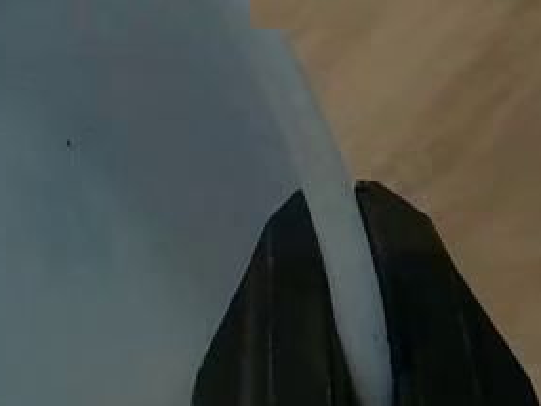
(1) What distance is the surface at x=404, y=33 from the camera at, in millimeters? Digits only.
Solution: 299
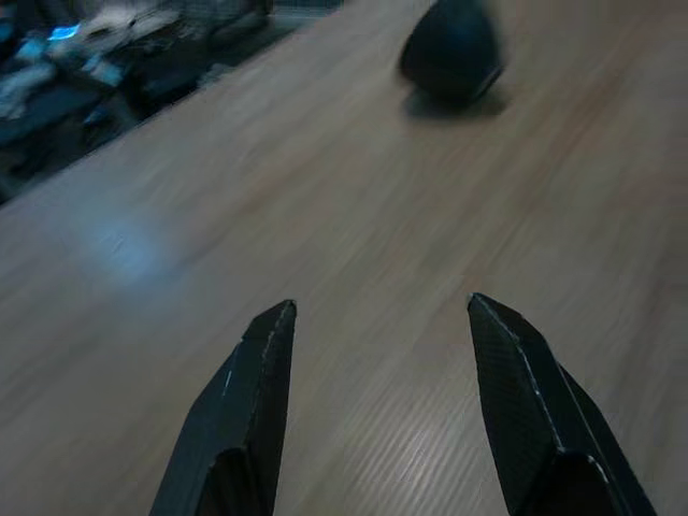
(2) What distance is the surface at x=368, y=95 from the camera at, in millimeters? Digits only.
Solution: 445
